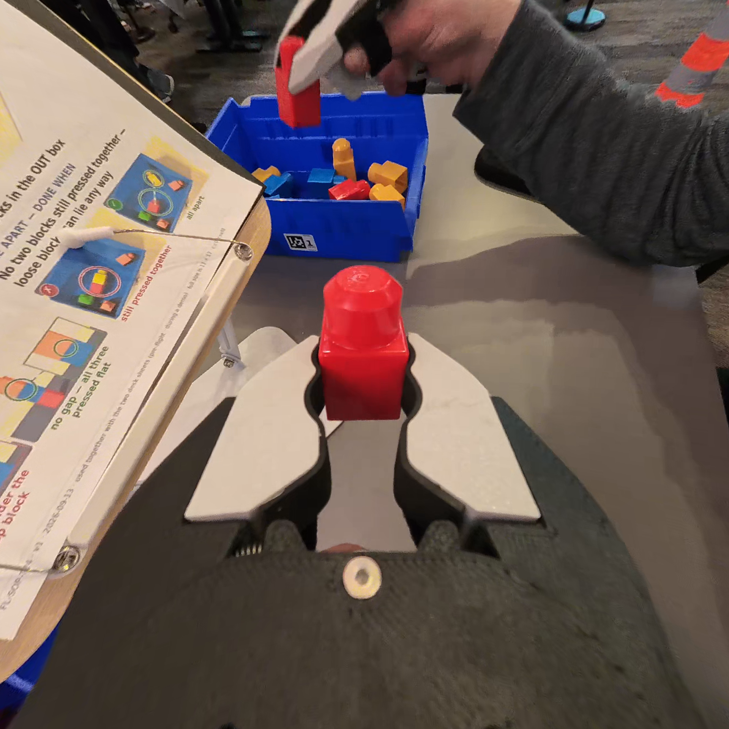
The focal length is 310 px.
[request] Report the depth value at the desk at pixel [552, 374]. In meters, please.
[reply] 0.331
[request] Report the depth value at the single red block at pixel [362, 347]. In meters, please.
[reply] 0.104
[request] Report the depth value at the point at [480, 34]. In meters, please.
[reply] 0.268
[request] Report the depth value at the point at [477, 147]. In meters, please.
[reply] 0.499
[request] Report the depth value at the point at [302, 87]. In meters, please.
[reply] 0.271
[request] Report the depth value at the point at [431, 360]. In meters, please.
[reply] 0.108
